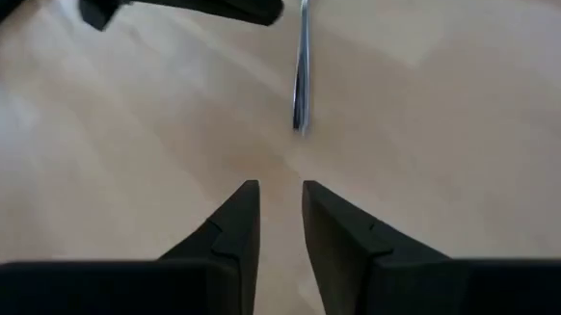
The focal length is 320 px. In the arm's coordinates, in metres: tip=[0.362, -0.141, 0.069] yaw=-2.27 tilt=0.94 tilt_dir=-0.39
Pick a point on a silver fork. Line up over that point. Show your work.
Silver fork: pixel (303, 119)
Spot straight below the gripper: (323, 240)
Offset right in the image ≈ -0.003 m
Offset up in the image ≈ 0.076 m
Image right, in the arm's axes = (cos(yaw), sin(yaw)) = (cos(-2.27), sin(-2.27)) = (-0.644, -0.765)
Image up, in the arm's axes = (-sin(yaw), cos(yaw)) = (0.765, -0.644)
Move = offset right * image right + offset up * image up = -0.003 * (-0.644, -0.765) + 0.076 * (0.765, -0.644) = (0.060, -0.047) m
Target = tip + move = (0.362, -0.141) + (0.060, -0.047) = (0.422, -0.188) m
Distance to move = sqrt(0.060^2 + (-0.047)^2) = 0.076 m
Lined up already (within 0.02 m)? 0.076 >= 0.02, so no
